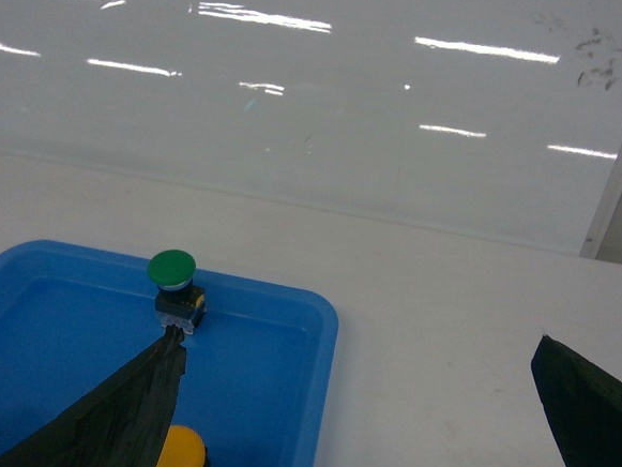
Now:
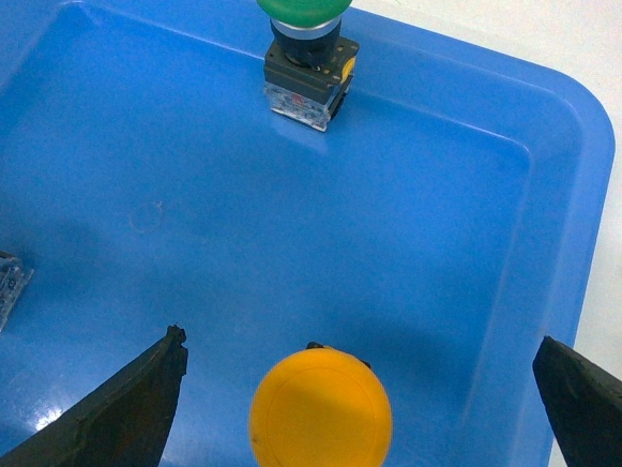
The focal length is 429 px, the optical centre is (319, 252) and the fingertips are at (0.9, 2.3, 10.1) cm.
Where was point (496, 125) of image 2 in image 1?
[285, 320]
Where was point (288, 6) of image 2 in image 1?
[162, 278]
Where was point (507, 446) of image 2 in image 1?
out of view
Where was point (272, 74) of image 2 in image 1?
[159, 307]
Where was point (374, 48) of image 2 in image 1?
[216, 288]
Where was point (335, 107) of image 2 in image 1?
[197, 320]
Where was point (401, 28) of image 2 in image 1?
[229, 277]
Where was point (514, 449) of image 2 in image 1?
out of view
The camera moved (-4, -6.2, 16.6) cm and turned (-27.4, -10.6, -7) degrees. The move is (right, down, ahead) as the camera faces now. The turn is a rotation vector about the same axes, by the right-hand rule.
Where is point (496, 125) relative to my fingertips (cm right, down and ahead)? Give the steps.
In image 1: (285, 320)
Lens distortion: small
Corrected for the turn = (285, 320) rotated by (27.4, 10.6, 7) degrees = (371, 109)
Shift in x = 371 - 496 = -125 px
Pixels from centre = 371 - 319 = 52 px
Depth = (focal length × move right - pixels from centre × move ahead) / shift = (429 × (-4) - 52 × 16.6) / (-125) = (-1716 - 863.2) / (-125) = -2579.2 / (-125) = 20.6 cm
Right of the camera = (x - centre x) × depth / focal length = (496 - 319) × 20.6 / 429 = 8.5 cm
Down from the camera = (y - centre y) × depth / focal length = (125 - 252) × 20.6 / 429 = -6.1 cm
From the fingertips = (right, down, depth) - fingertips = (8.5, -6.1, 20.6) - (0.9, 2.3, 10.1) = (7.6, -8.4, 10.5) cm
Would closing now pinch that exact spot? no
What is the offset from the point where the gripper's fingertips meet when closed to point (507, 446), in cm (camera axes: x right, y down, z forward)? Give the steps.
In image 1: out of view, so can't triangulate
Depth by eye ≈ 15.1 cm
Right of the camera = (x - centre x) × depth / focal length = (507 - 319) × 15.1 / 429 = 6.6 cm
Down from the camera = (y - centre y) × depth / focal length = (446 - 252) × 15.1 / 429 = 6.8 cm
From the fingertips = (right, down, depth) - fingertips = (6.6, 6.8, 15.1) - (0.9, 2.3, 10.1) = (5.7, 4.5, 5.0) cm
Would closing now pinch that exact spot? no
